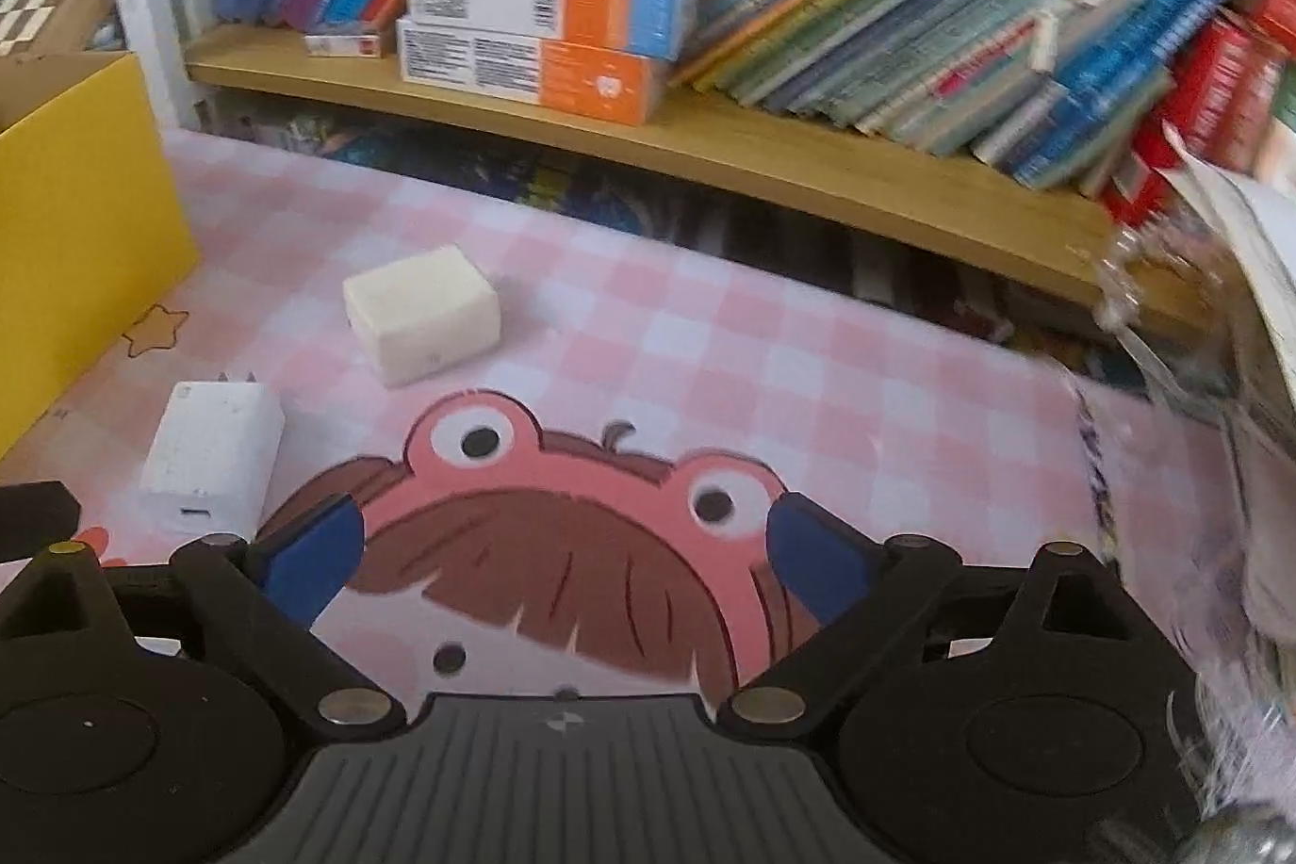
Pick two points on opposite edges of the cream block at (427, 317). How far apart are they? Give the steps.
True size ≈ 4.9 cm
Endpoints: (403, 258), (448, 368)
Size in pixels = √((448 - 403)² + (368 - 258)²) = 119 px
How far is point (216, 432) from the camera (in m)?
0.220
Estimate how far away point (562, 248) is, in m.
0.338
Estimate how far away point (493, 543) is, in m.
0.225
